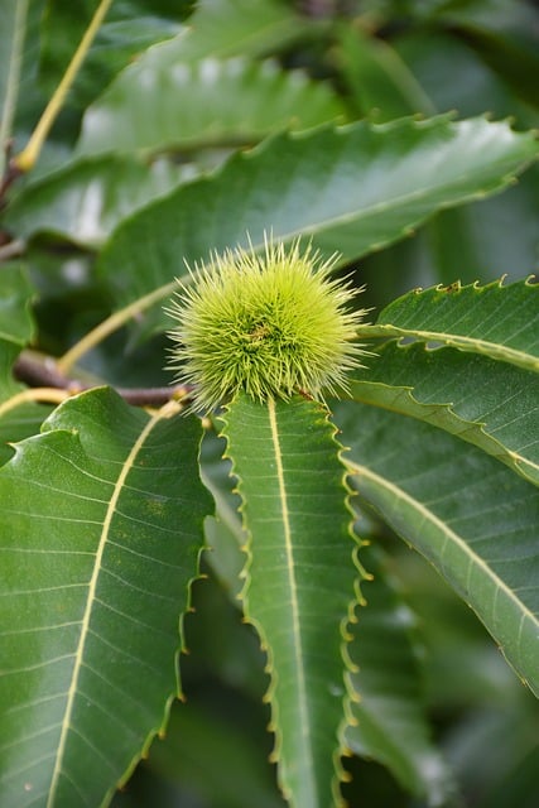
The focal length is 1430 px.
Q: The green seed pod at (263, 327) nearer to the lens than the brown twig at (56, 379)?
(A) No
(B) Yes
A: (B) Yes
Q: Of the leaf stem at (111, 326) and pixel (119, 450), which has the smaller depth?
(A) the leaf stem at (111, 326)
(B) pixel (119, 450)
A: (B) pixel (119, 450)
Q: What's the depth of pixel (519, 38) in this frame?
(A) 576 millimetres
(B) 1055 millimetres
A: (A) 576 millimetres
Q: Relative to the camera, is pixel (145, 106) nearer than pixel (130, 302)?
(A) No
(B) Yes
A: (A) No
Q: Give me the direct distance from pixel (145, 106) to the leaf stem at (111, 326).
(A) 45 millimetres
(B) 71 millimetres
(C) 111 millimetres
A: (C) 111 millimetres
Q: Can you measure the brown twig at (56, 379) to pixel (519, 38)?
(A) 58 millimetres
(B) 267 millimetres
(C) 124 millimetres
A: (B) 267 millimetres
